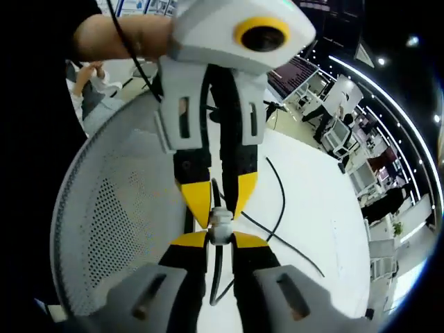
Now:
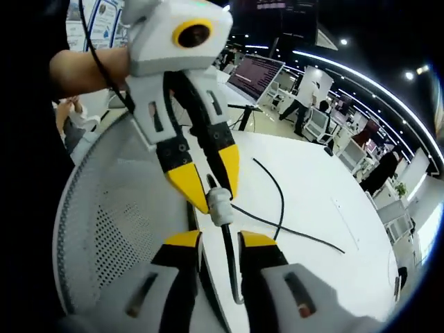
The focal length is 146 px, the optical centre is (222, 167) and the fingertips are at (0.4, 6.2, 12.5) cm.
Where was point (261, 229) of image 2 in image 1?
[255, 231]
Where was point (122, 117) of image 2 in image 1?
[144, 94]
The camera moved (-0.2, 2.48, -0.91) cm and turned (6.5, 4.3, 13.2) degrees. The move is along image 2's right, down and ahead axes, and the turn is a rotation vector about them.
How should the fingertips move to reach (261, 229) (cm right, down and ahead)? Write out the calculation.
Same point in image 1: (255, 231)
Lens distortion: small
Corrected for the turn = (255, 231) rotated by (-6.5, -4.3, -13.2) degrees = (261, 242)
Parallax in y = 242 - 229 = 13 px
Pixels from centre = 242 - 167 = 75 px
Depth = (focal length * move down - pixels from centre * move ahead) / parallax = (146 * 2.48 - 75 * (-0.91)) / 13 = (362.08 - (-68.25)) / 13 = 430.33 / 13 = 33.1 cm
Right of the camera ~ 9.9 cm
Down from the camera ~ 15.3 cm
From the fingertips = (right, down, depth) - fingertips = (9.9, 15.3, 33.1) - (0.4, 6.2, 12.5) = (9.5, 9.1, 20.6) cm
Between the fingers? no
